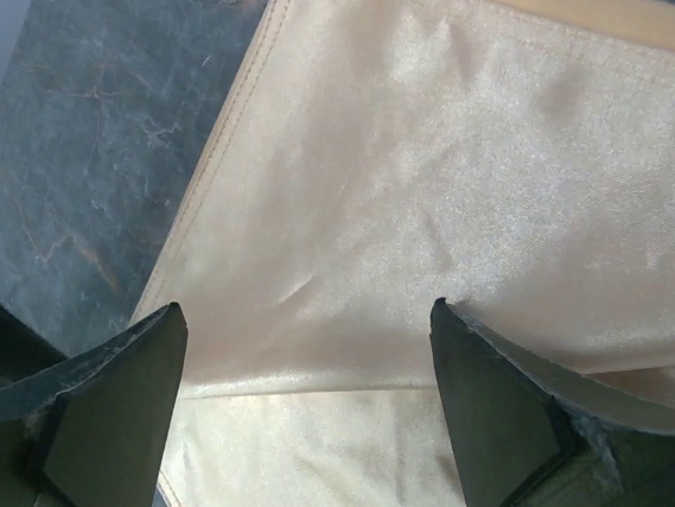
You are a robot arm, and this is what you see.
(1) The point at (106, 238) vs the point at (1, 120): is the first one farther from the camera? (yes/no)
Solution: No
(2) How far is the point at (393, 494) from where the picture was taken?
Solution: 6.4 inches
(3) Find the depth of the point at (554, 197).
Solution: 5.5 inches
(4) Guess how far the point at (605, 487) is from the lens.
Solution: 2.5 inches
(5) Can you tell me whether the point at (351, 127) or the point at (458, 95) is closer to the camera?
Solution: The point at (458, 95)
(6) distance the point at (458, 95) and the point at (554, 197)
Solution: 1.8 inches
(7) Not the pixel distance, the real one: how far is the point at (605, 487) from the point at (1, 120)?
Solution: 20.1 inches
